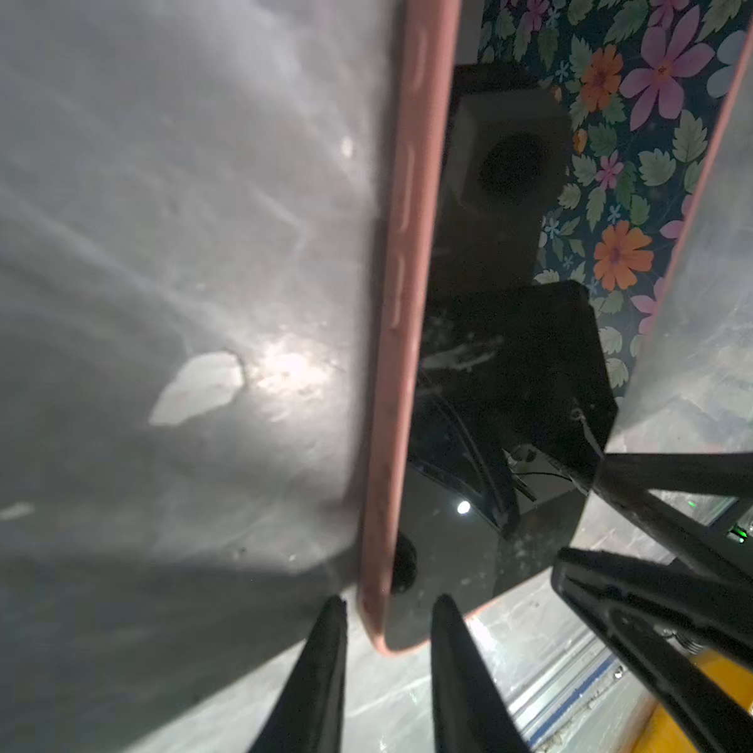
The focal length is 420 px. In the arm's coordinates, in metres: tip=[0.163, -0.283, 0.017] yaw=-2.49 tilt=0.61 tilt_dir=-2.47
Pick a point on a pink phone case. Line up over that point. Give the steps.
Pink phone case: at (398, 327)
Going straight down, the gripper lands at: (382, 614)
Error right in the image: about 0.005 m
Error up in the image: about 0.064 m
Image right, in the arm's axes = (cos(yaw), sin(yaw)) = (cos(-2.49), sin(-2.49)) = (-0.795, -0.606)
Image up, in the arm's axes = (-sin(yaw), cos(yaw)) = (0.606, -0.795)
Move = error right * image right + error up * image up = 0.005 * (-0.795, -0.606) + 0.064 * (0.606, -0.795) = (0.035, -0.054) m
Goal = tip + move = (0.163, -0.283) + (0.035, -0.054) = (0.198, -0.337) m
Length of the move = sqrt(0.035^2 + (-0.054)^2) = 0.064 m
Lined up before the move (within 0.02 m)? 0.064 >= 0.02, so no
